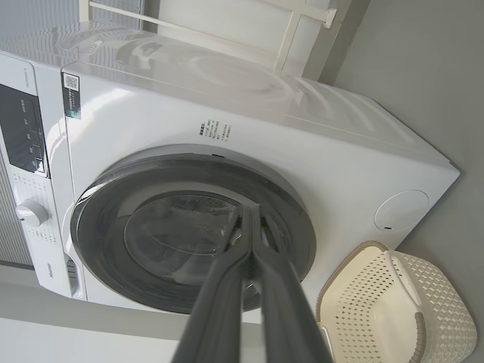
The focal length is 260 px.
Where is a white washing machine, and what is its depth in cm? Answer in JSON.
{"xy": [158, 133], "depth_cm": 40.1}
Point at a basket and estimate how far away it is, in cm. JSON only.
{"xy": [393, 316], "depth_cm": 55.5}
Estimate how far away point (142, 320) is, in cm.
140.6
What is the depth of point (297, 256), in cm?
48.7
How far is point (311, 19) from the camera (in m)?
1.038
